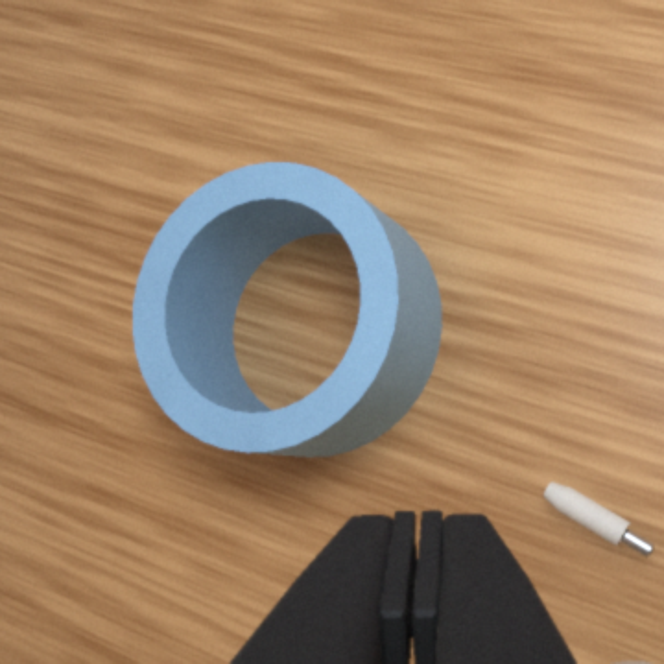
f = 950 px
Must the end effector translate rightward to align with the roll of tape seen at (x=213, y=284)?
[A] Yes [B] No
B
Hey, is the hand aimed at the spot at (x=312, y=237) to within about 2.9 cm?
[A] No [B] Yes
A
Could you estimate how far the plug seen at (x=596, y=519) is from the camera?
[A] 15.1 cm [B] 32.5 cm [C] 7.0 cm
B
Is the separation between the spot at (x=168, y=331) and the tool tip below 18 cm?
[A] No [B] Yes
A
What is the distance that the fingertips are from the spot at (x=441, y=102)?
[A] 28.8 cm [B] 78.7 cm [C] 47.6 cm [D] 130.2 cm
A
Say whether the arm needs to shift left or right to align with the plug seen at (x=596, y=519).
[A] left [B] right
B
